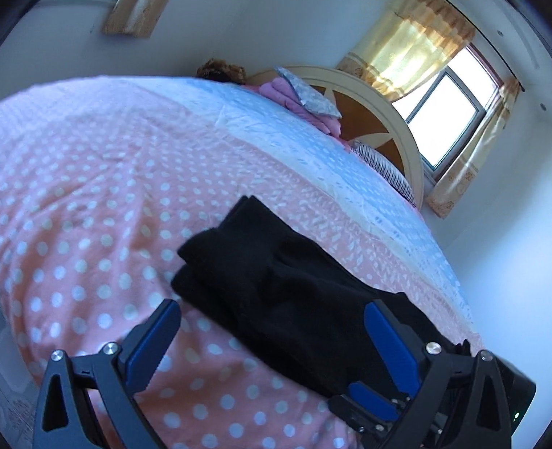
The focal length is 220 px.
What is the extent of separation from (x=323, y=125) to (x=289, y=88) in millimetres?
324

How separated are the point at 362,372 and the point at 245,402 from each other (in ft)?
0.37

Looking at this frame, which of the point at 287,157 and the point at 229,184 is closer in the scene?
the point at 229,184

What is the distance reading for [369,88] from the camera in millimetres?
1451

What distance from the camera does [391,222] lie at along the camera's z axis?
0.64m

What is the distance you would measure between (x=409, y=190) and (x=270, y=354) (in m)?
1.70

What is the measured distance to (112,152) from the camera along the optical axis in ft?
0.62

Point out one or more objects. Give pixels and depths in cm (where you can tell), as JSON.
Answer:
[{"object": "dotted bedspread", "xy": [78, 207]}, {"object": "black pants", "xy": [278, 280], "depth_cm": 16.5}]

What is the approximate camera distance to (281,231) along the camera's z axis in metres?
0.21

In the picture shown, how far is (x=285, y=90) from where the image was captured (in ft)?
4.03

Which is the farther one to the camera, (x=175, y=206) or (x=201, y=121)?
(x=201, y=121)

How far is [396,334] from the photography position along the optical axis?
7.1 centimetres

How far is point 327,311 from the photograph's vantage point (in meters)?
0.18

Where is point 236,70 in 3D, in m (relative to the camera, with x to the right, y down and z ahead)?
(-0.298, -1.195, 1.402)

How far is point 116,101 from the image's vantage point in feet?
0.90

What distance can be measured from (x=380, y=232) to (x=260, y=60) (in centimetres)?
183.3

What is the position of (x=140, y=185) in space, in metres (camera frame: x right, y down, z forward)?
(-0.127, -0.038, 0.179)

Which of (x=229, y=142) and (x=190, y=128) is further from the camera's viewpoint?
(x=229, y=142)
